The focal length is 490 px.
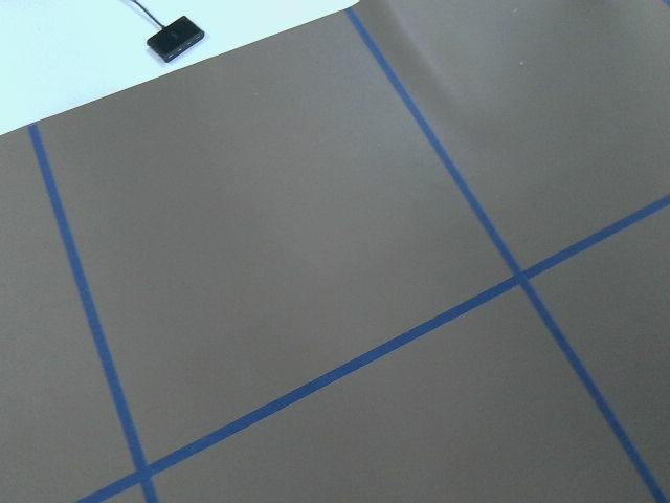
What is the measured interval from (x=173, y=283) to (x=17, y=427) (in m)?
0.184

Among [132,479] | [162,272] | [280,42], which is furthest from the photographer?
[280,42]

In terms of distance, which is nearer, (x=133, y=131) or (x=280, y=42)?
(x=133, y=131)

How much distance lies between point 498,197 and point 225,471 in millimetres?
388

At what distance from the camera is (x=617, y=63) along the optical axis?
603 mm

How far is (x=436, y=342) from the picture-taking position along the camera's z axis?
18.68 inches

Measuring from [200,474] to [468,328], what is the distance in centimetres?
28.2

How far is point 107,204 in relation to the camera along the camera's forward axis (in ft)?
1.674

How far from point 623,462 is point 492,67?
1.477 ft

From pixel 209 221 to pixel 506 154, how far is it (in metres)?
0.337

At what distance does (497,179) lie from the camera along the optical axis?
0.540 metres

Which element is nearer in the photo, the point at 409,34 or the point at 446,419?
the point at 446,419

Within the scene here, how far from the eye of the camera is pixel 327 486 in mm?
426

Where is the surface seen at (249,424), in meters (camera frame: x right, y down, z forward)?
(-0.078, 0.156, 0.442)

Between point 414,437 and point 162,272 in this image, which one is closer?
point 414,437

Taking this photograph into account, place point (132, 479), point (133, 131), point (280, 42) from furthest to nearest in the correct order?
point (280, 42) > point (133, 131) > point (132, 479)

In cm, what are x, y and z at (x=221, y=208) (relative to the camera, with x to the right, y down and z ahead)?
(-12.0, -4.8, 51.4)

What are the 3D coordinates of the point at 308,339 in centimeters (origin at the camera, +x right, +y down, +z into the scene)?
(-2.6, 8.3, 47.0)

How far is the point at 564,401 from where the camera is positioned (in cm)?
46.0

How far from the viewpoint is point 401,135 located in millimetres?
554

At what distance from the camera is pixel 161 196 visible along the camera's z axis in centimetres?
51.6

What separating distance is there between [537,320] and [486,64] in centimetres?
31.7

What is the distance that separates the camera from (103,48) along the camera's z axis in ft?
1.902
